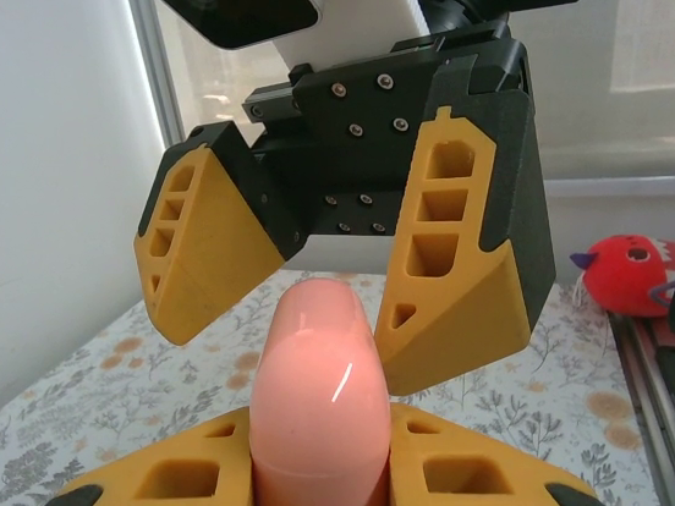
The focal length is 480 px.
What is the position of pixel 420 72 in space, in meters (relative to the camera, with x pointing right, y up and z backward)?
(0.023, 0.051, -0.136)

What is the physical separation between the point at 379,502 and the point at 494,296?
50 millimetres

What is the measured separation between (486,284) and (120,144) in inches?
32.64

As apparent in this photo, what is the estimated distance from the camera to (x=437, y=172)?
0.386 ft

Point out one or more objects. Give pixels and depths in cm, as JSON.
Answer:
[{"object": "case", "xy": [320, 377], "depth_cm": 6.8}]

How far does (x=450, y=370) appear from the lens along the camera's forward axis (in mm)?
112

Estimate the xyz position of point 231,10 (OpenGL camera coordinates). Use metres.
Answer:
(-0.028, 0.065, -0.126)

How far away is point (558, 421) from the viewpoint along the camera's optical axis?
472 mm

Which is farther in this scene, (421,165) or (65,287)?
(65,287)

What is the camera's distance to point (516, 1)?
0.217 m

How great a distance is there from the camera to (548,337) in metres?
0.594

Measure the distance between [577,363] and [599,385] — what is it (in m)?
0.039

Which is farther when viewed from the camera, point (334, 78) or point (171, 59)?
point (171, 59)

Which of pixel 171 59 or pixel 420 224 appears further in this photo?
pixel 171 59

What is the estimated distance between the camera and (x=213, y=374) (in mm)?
597

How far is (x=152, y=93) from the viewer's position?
839 millimetres

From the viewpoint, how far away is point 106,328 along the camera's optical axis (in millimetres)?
739

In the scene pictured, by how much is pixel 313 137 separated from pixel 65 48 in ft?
2.295
